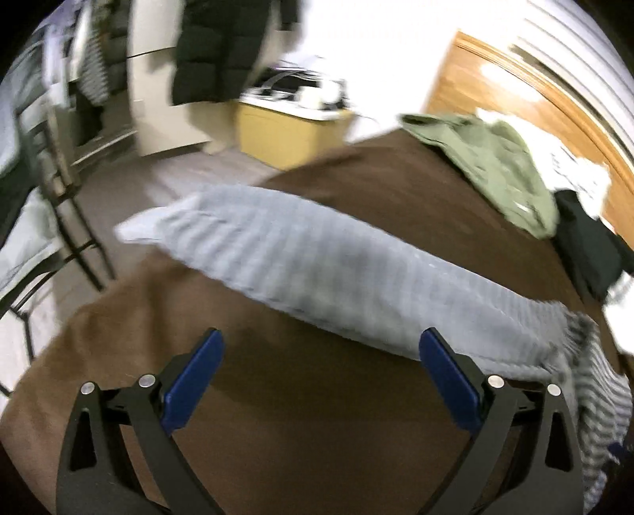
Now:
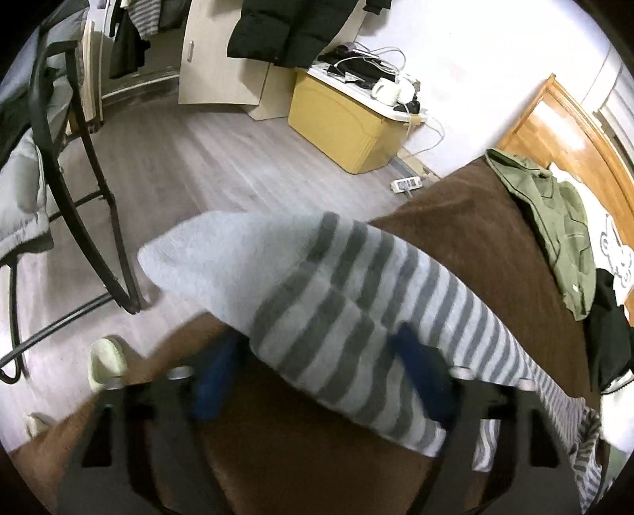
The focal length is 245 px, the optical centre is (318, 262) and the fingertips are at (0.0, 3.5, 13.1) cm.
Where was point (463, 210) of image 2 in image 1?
[344, 163]
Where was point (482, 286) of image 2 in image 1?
[358, 208]
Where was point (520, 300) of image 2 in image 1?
[422, 218]
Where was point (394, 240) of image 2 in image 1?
[255, 189]
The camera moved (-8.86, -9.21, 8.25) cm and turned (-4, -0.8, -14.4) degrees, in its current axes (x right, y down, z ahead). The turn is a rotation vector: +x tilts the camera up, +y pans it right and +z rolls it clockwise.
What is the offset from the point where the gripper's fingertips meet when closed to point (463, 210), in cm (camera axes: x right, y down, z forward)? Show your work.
Same point in image 1: (344, 163)
Lens distortion: too large to triangulate
Depth by eye ≈ 24.5 cm
Right of the camera ≈ 17.0 cm
Down from the camera ≈ -6.1 cm
From the fingertips = (right, down, depth) − fingertips = (17.0, -6.1, 24.5) − (0.0, 3.5, 13.1) = (17.0, -9.6, 11.4) cm
Between the fingers? no
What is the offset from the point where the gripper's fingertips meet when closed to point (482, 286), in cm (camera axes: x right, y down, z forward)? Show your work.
Same point in image 1: (358, 208)
Lens distortion: too large to triangulate
Depth by eye ≈ 19.1 cm
Right of the camera ≈ 15.5 cm
Down from the camera ≈ 2.2 cm
From the fingertips = (right, down, depth) − fingertips = (15.5, 2.2, 19.1) − (0.0, 3.5, 13.1) = (15.5, -1.3, 6.0) cm
Between the fingers? no
